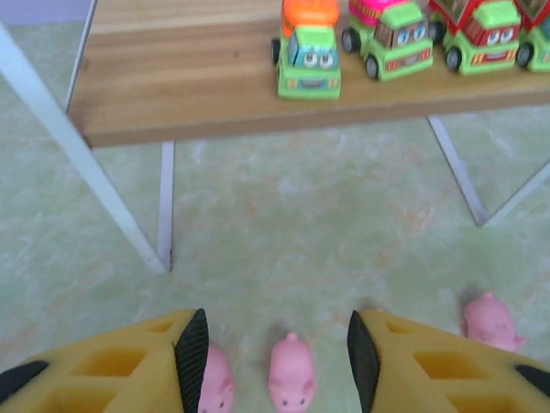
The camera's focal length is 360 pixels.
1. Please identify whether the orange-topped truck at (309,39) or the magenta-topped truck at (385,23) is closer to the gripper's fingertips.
The orange-topped truck
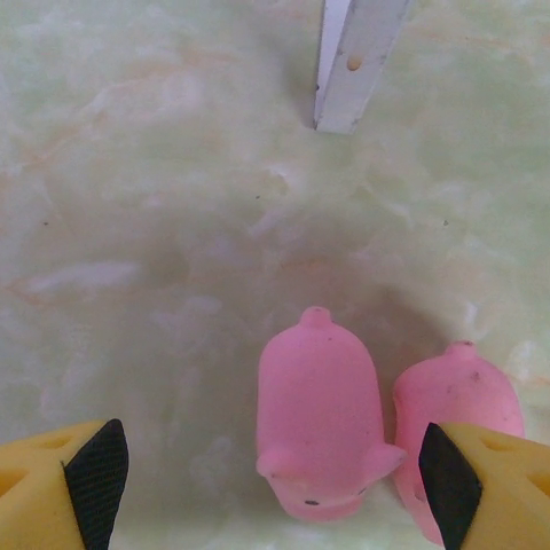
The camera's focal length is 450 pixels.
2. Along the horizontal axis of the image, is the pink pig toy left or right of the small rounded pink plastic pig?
Right
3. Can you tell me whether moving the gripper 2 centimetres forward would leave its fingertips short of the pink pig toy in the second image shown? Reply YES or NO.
NO
